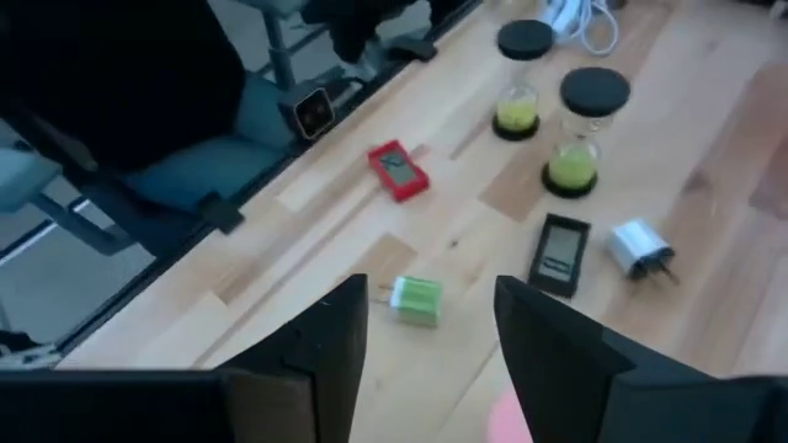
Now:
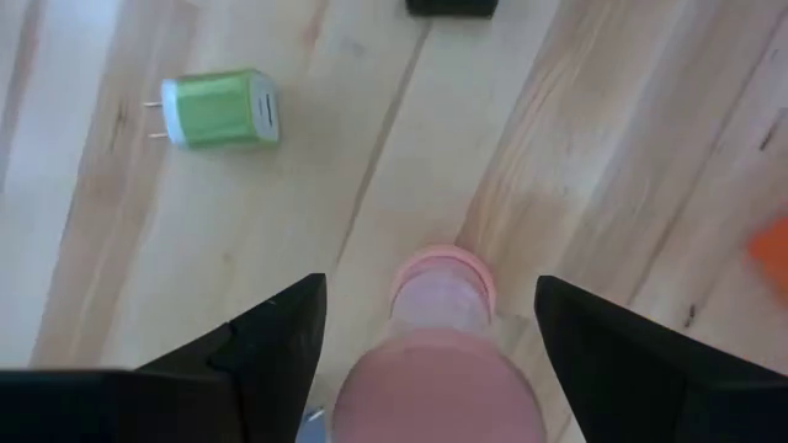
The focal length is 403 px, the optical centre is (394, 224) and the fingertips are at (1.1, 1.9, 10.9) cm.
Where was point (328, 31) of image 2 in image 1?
[481, 280]
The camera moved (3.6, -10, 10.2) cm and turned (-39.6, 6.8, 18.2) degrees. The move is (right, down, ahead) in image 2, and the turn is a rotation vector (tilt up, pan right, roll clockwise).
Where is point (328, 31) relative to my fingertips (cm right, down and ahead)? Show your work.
In image 1: (481, 280)
Lens distortion: small
With the camera's turn undone = (481, 280) rotated by (39.6, -6.8, -18.2) degrees = (407, -48)
Disparity in x = 407 - 328 = 79 px
Pixels from centre = 407 - 394 = 13 px
Depth = (focal length · move right - pixels from centre · move ahead) / disparity = (403 · 3.6 - 13 · 10.2) / 79 = (1450.8 - 132.6) / 79 = 1318.2 / 79 = 16.7 cm
Right of the camera = (x - centre x) · depth / focal length = (328 - 394) · 16.7 / 403 = -2.7 cm
Down from the camera = (y - centre y) · depth / focal length = (31 - 224) · 16.7 / 403 = -8.0 cm
From the fingertips = (right, down, depth) - fingertips = (-2.7, -8.0, 16.7) - (1.1, 1.9, 10.9) = (-3.8, -9.9, 5.8) cm
Between the fingers? no
